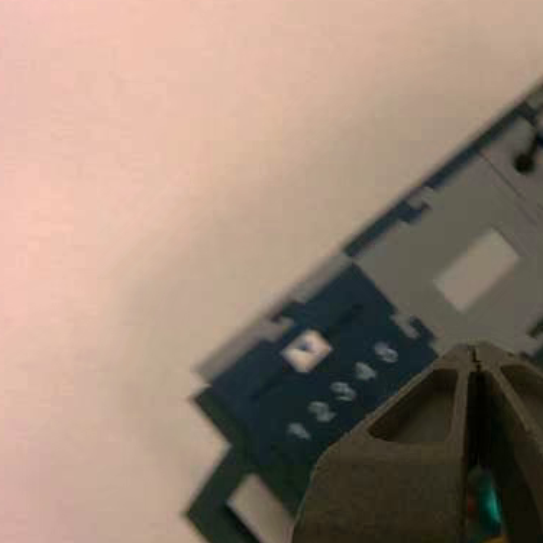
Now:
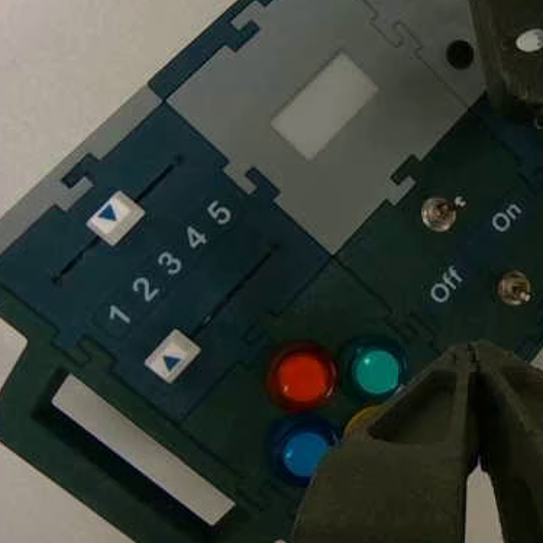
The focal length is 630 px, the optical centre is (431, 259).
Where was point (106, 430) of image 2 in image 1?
[263, 536]
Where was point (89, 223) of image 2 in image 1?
[286, 353]
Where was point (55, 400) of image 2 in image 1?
[228, 502]
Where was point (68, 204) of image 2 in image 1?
[274, 338]
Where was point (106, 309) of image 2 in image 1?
[291, 425]
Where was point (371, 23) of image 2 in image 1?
[517, 206]
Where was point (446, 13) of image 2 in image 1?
out of view
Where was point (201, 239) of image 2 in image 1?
[372, 374]
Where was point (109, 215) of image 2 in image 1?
[303, 348]
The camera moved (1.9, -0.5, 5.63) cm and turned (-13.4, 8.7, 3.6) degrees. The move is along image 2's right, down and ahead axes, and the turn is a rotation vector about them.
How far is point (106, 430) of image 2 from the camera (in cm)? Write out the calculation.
Same point in image 1: (263, 536)
Lens distortion: small
With the camera's turn undone = (263, 536) rotated by (13.4, -8.7, -3.6) degrees = (185, 395)
Parallax in x = 185 - 106 = 79 px
Pixels from centre = 185 - 431 = -246 px
Depth = (focal length · move right - pixels from centre · move ahead) / parallax = (630 · 1.9 - (-246) · 5.63) / 79 = (1197 - (-1384.98)) / 79 = 2581.98 / 79 = 32.7 cm
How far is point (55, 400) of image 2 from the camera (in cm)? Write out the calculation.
Same point in image 1: (228, 502)
Lens distortion: small
With the camera's turn undone = (228, 502) rotated by (13.4, -8.7, -3.6) degrees = (144, 368)
Parallax in x = 144 - 55 = 89 px
Pixels from centre = 144 - 431 = -287 px
Depth = (focal length · move right - pixels from centre · move ahead) / parallax = (630 · 1.9 - (-287) · 5.63) / 89 = (1197 - (-1615.81)) / 89 = 2812.81 / 89 = 31.6 cm
